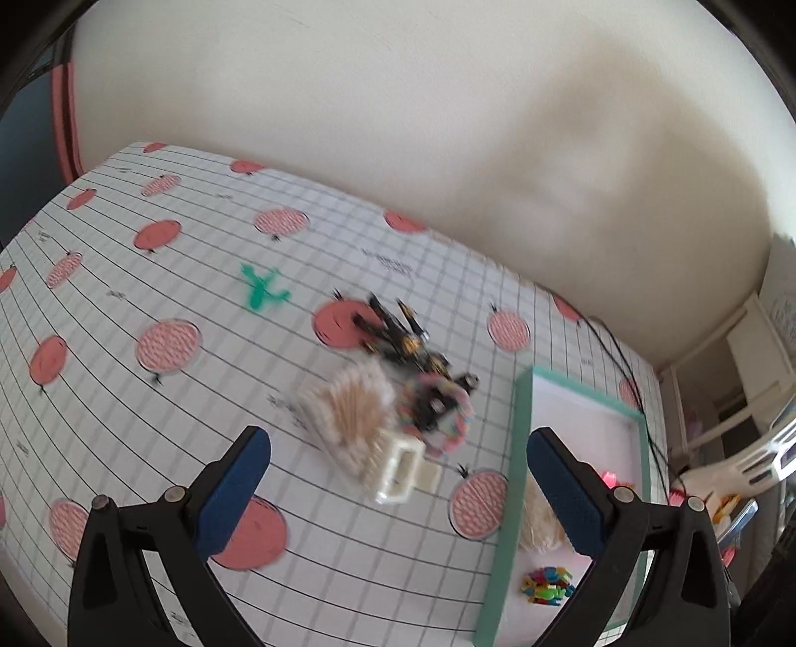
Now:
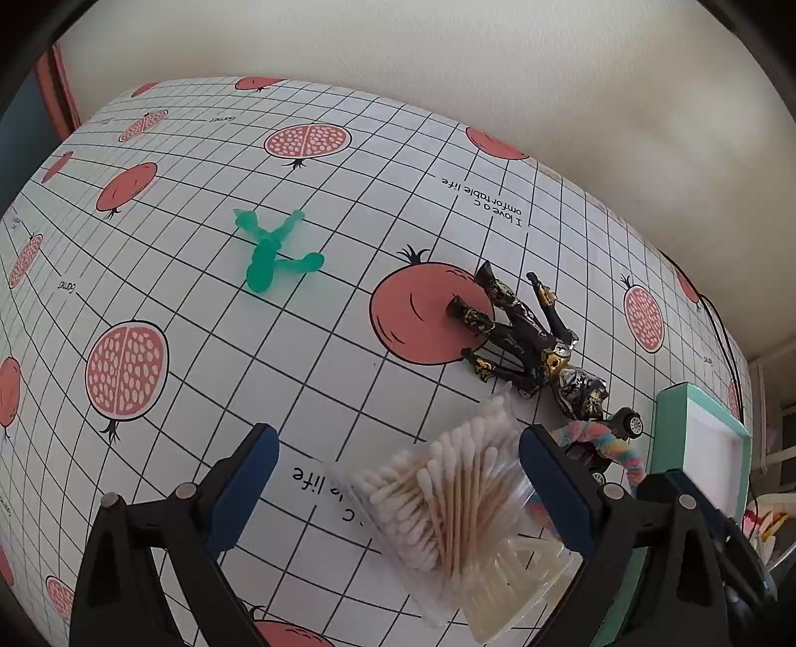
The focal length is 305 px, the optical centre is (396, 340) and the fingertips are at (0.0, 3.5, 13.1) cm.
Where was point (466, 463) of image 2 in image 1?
[354, 384]
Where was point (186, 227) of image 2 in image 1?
[209, 271]
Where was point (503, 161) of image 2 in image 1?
[407, 234]
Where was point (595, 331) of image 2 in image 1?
[457, 337]
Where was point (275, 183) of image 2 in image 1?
[261, 250]
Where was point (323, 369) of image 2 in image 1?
[287, 349]
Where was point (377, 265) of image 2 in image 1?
[318, 300]
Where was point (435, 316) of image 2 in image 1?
[347, 325]
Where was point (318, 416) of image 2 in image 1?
[284, 371]
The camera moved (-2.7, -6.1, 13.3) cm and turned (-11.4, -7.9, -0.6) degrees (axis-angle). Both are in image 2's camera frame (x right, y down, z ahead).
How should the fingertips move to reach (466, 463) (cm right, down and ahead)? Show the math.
In image 1: (354, 384)
Lens distortion: small
Corrected for the turn = (354, 384) rotated by (11.4, 7.9, 0.6) degrees = (396, 323)
Disparity in y = 323 − 463 = -140 px
Pixels from centre = 323 − 340 = -17 px
Depth = (focal length × move down − pixels from centre × move ahead) / disparity = (305 × (-6.1) − (-17) × 13.3) / (-140) = (-1860.5 − (-226.1)) / (-140) = -1634.4 / (-140) = 11.7 cm
Right of the camera ≈ 2.9 cm
Down from the camera ≈ 5.0 cm
From the fingertips = (right, down, depth) − fingertips = (2.9, 5.0, 11.7) − (0.0, 3.5, 13.1) = (2.9, 1.5, -1.4) cm
Between the fingers? maybe
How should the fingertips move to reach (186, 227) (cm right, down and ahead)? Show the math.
In image 1: (209, 271)
Lens distortion: significant, but it mostly cancels in the depth
Corrected for the turn = (209, 271) rotated by (11.4, 7.9, 0.6) degrees = (254, 209)
Disparity in x = 254 − 186 = 68 px
Pixels from centre = 254 − 396 = -142 px
Depth = (focal length × move right − pixels from centre × move ahead) / disparity = (305 × (-2.7) − (-142) × 13.3) / 68 = (-823.5 − (-1888.6)) / 68 = 1065.1 / 68 = 15.7 cm
Right of the camera ≈ -13.9 cm
Down from the camera ≈ -7.5 cm
From the fingertips = (right, down, depth) − fingertips = (-13.9, -7.5, 15.7) − (0.0, 3.5, 13.1) = (-13.9, -11.0, 2.6) cm
Between the fingers? no
